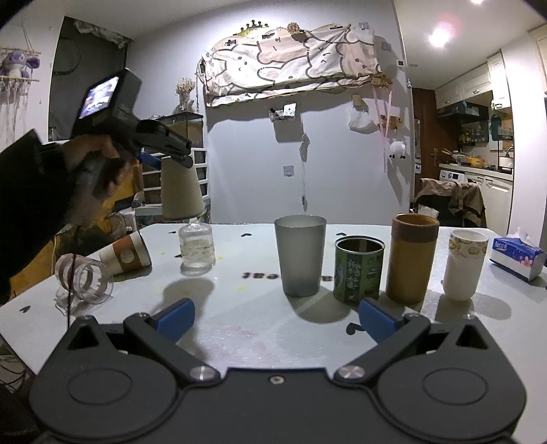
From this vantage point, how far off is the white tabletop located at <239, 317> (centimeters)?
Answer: Depth: 33 centimeters.
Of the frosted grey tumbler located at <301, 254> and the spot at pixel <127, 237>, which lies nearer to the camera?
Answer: Pretty sure it's the frosted grey tumbler located at <301, 254>.
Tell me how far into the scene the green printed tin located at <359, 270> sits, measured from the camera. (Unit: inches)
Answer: Estimated at 13 inches.
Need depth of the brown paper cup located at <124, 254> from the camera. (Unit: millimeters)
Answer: Approximately 436 millimeters.
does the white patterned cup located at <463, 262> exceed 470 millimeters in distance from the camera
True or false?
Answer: false
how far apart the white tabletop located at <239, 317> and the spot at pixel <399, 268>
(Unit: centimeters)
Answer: ~23 centimeters
